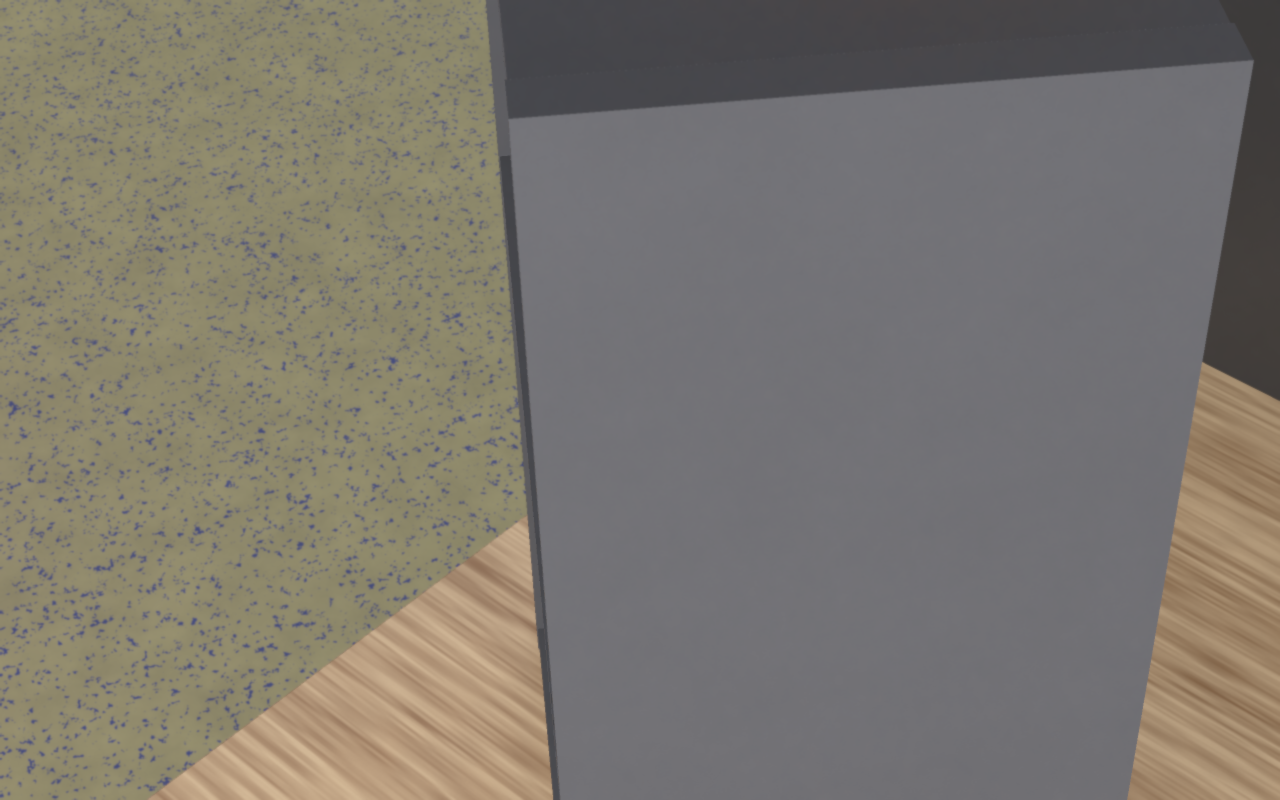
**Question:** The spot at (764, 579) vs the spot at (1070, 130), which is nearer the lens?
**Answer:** The spot at (1070, 130).

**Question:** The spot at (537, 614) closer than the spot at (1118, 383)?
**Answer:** Nope.

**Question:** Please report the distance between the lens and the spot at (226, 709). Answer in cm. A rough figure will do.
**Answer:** 227 centimeters.

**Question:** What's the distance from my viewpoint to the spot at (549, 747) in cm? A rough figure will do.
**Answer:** 105 centimeters.

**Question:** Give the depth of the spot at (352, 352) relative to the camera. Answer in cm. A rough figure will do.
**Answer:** 265 centimeters.

